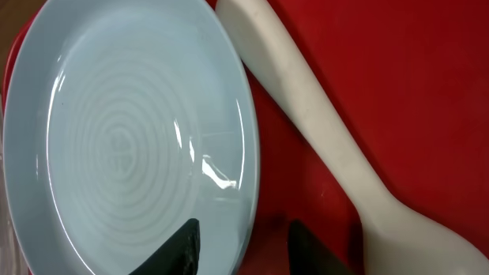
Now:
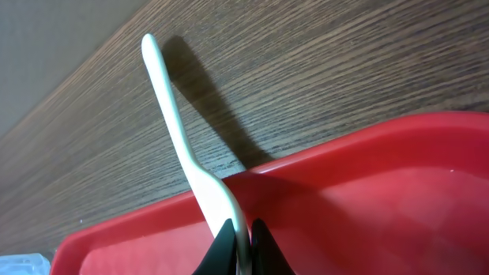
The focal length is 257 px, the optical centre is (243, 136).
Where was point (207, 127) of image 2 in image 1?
out of view
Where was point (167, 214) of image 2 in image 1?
out of view
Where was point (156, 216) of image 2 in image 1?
out of view
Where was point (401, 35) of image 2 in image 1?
out of view
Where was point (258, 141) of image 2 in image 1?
out of view
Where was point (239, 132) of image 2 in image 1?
out of view
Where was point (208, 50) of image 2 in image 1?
out of view
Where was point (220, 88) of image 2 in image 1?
out of view
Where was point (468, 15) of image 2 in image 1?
out of view
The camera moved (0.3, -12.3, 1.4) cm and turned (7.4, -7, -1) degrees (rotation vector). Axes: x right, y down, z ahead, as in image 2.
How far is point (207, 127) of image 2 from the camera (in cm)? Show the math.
Match in image 1: out of view, so can't triangulate
Estimated depth ~ 14.6 cm
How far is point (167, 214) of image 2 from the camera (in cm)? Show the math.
Match in image 1: out of view, so can't triangulate
Estimated depth ~ 13.7 cm
